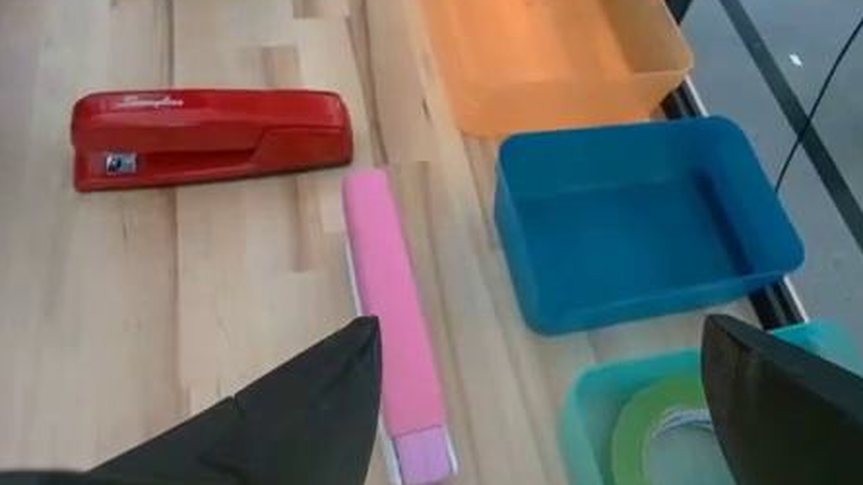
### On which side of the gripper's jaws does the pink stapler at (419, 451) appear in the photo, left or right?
left

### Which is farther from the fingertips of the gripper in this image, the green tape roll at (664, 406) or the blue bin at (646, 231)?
the blue bin

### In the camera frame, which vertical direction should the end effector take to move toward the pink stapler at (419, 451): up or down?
down

